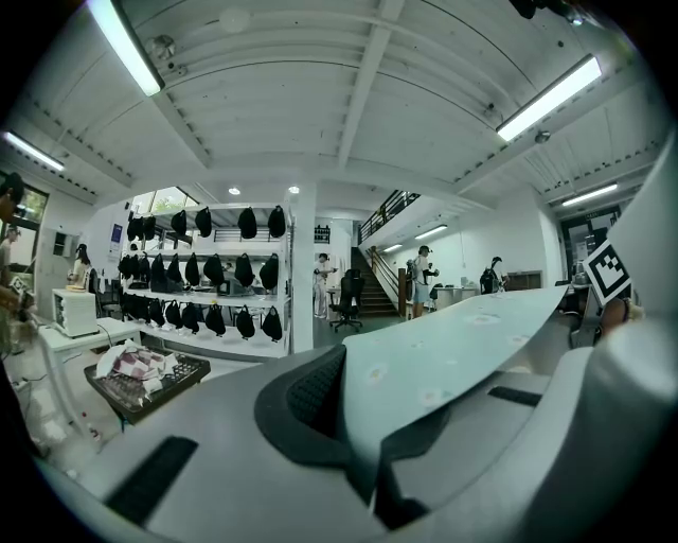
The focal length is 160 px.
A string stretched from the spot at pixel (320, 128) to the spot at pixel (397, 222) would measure 3.24 metres.
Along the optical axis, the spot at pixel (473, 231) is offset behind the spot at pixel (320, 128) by 1.63 metres.
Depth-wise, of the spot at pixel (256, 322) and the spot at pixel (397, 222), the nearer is the spot at pixel (256, 322).
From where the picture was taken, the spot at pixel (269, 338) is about 1.39 metres away.
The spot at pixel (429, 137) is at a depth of 1.44 metres.
